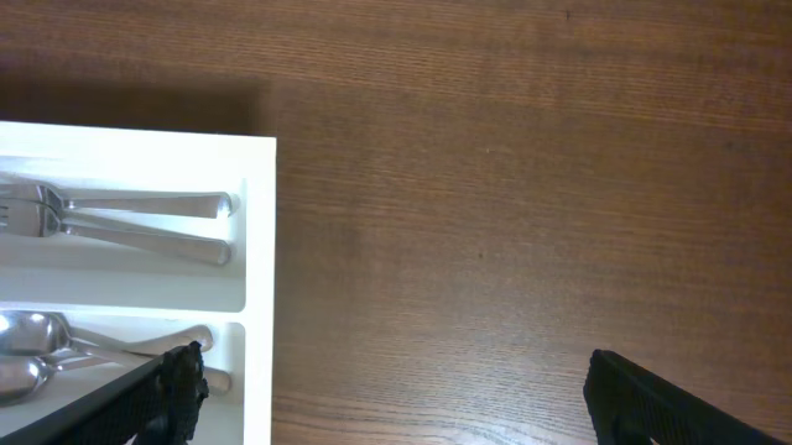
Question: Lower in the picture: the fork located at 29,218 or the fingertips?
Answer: The fingertips.

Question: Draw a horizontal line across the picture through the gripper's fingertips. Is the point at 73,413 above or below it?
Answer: Below.

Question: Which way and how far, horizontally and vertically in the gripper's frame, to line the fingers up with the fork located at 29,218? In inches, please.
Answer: Left 11 in; down 2 in.

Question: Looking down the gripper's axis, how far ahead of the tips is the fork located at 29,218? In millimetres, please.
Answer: 201 mm.

